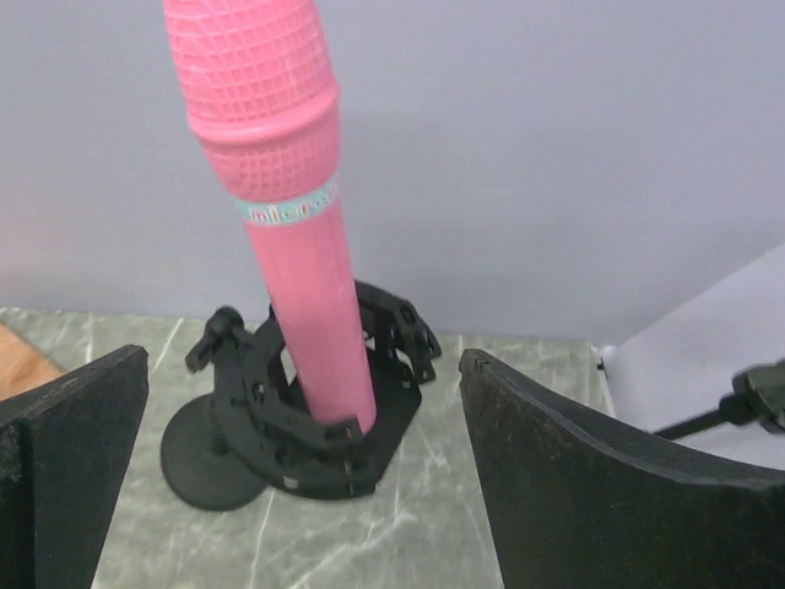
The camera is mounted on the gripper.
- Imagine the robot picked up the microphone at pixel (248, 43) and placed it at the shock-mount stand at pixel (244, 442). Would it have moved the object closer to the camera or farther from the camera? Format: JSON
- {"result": "farther"}
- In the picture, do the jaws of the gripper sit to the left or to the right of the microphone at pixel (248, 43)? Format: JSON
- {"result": "right"}
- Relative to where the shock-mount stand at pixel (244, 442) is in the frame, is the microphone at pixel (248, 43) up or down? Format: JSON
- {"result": "up"}
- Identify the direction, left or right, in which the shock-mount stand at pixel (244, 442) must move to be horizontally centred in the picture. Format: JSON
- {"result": "right"}
